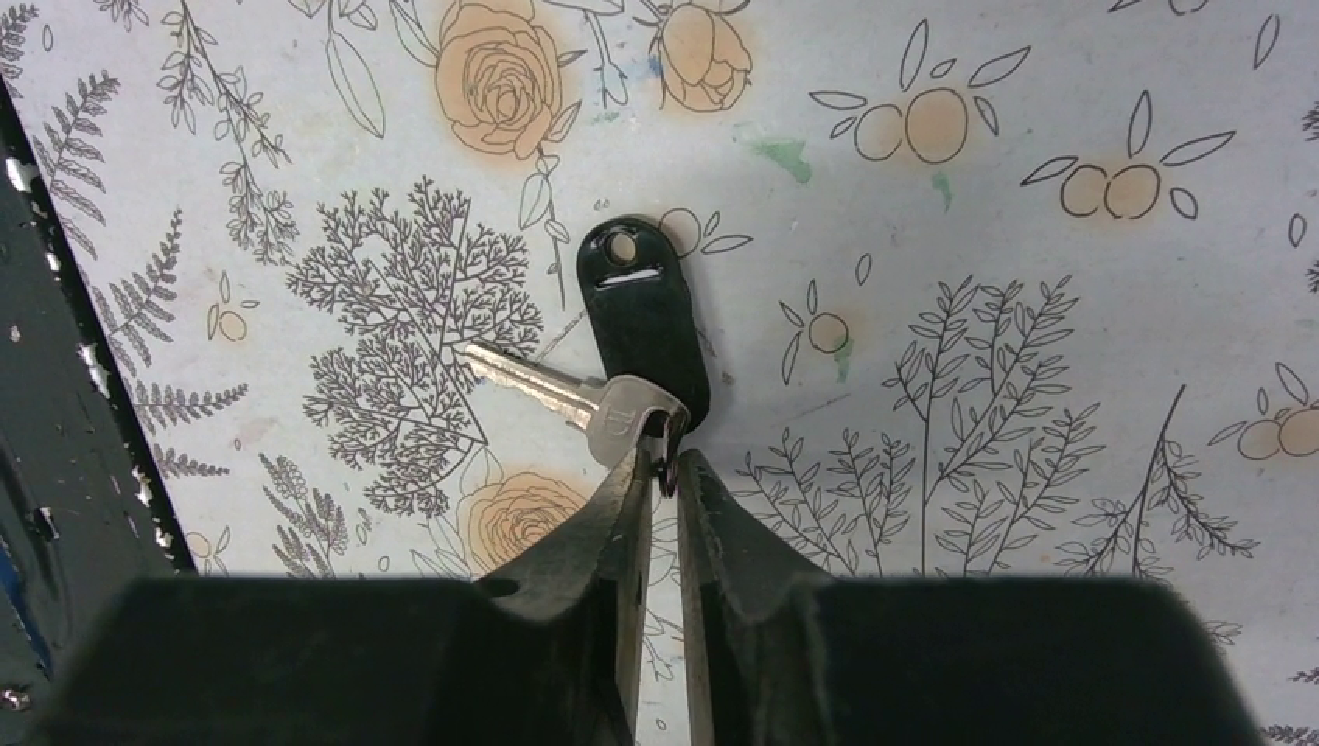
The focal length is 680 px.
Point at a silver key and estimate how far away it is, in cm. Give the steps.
Location: (607, 407)
Edges: (468, 345), (674, 447)
Apparent size = sqrt((674 - 468)**2 + (447 - 345)**2) = 230 px
True size ~ 5.2 cm
Distance = focal length * true size / apparent size = 680 * 5.2 / 230 = 15.4 cm
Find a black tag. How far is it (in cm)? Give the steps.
Location: (629, 272)
Edges: (595, 340), (693, 314)
Apparent size = sqrt((693 - 595)**2 + (340 - 314)**2) = 101 px
True size ~ 2.2 cm
Distance = focal length * true size / apparent size = 680 * 2.2 / 101 = 14.8 cm
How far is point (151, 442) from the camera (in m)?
0.18
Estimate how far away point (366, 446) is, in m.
0.17
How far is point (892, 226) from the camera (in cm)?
12.8
